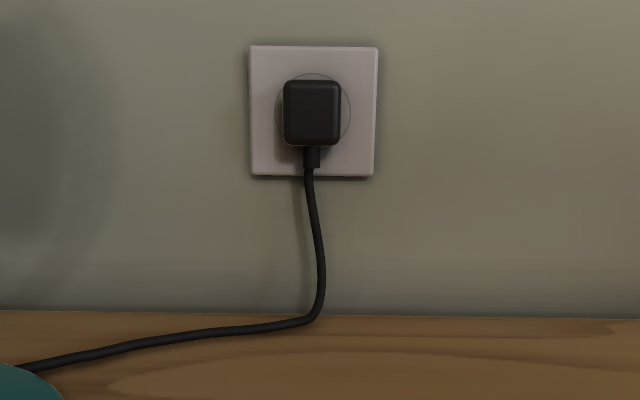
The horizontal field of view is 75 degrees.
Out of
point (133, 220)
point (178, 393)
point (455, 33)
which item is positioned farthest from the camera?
point (133, 220)

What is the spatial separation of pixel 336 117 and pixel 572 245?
7.81 inches

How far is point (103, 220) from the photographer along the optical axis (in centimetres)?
29.8

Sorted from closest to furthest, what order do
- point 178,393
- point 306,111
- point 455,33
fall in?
point 178,393 < point 306,111 < point 455,33

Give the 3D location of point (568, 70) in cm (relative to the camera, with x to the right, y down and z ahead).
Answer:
(16.5, -8.6, 27.5)

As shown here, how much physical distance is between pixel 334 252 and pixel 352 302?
0.042 metres

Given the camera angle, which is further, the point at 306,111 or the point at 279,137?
the point at 279,137

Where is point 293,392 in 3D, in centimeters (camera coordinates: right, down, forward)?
(-1.4, 9.9, 21.2)

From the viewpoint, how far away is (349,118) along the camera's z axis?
273 millimetres

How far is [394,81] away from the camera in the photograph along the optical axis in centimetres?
27.7

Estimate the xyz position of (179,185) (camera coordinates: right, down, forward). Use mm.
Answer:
(-99, -10, 292)

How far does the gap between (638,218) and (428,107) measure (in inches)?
6.79

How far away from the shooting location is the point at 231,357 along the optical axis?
0.242 m

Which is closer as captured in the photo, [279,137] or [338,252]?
[279,137]

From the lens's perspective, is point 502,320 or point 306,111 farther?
point 502,320

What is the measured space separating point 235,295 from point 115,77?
173mm

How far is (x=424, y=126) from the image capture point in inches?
11.14

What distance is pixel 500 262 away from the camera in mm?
303

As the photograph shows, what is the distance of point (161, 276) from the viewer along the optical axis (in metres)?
0.306

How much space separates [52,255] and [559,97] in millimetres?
374

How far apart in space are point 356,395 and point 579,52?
0.840 feet

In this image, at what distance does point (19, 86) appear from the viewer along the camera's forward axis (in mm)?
278

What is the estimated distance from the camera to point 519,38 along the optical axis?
10.66 inches
